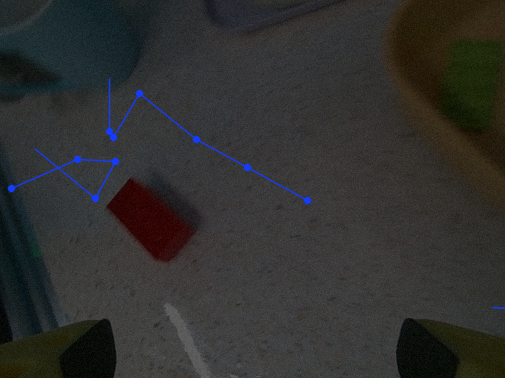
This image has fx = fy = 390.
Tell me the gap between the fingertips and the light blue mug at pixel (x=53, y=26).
27.3cm
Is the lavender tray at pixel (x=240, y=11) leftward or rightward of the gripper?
left
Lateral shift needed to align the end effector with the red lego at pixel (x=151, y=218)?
left: 7.4cm
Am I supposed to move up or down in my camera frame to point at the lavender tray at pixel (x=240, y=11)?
up
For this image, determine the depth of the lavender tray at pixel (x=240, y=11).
33.0cm
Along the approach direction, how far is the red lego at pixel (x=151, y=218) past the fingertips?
17.8cm
